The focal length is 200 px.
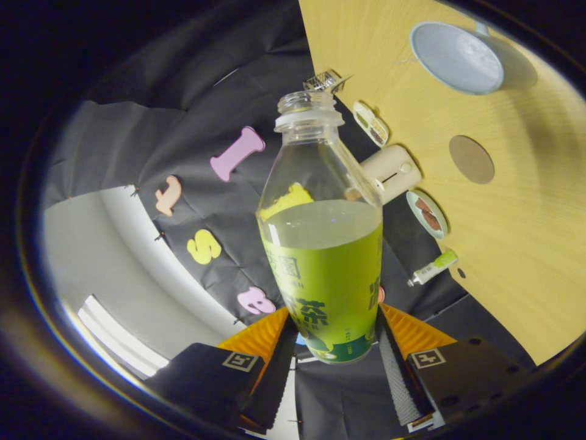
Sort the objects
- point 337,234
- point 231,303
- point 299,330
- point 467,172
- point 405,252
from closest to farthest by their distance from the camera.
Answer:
point 337,234 → point 299,330 → point 467,172 → point 405,252 → point 231,303

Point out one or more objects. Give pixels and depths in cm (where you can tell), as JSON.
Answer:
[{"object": "round brown coaster", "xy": [472, 159], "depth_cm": 23.2}, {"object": "bottle", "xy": [322, 244], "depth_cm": 7.3}, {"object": "green white tube", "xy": [433, 267], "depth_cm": 56.1}, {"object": "pale blue cup", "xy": [459, 58]}]

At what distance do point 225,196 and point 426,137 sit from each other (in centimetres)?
83.5

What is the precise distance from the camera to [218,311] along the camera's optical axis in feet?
3.789

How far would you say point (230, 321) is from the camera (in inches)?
45.90

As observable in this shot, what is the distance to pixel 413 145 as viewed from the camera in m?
0.444

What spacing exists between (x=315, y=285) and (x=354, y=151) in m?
0.736

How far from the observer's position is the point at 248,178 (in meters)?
0.845

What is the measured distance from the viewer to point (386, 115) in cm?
45.7

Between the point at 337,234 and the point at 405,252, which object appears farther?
the point at 405,252

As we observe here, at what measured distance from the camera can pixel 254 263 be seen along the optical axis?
937mm

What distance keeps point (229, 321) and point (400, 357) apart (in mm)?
1443

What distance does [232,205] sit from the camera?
2.920 feet

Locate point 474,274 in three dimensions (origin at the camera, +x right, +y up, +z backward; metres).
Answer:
(0.678, -0.245, -0.480)

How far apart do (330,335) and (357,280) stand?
1.87 inches

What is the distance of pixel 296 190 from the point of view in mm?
75

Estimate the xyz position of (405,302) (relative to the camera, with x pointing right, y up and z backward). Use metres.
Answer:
(0.539, -0.480, -0.782)

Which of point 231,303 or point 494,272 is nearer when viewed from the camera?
point 494,272
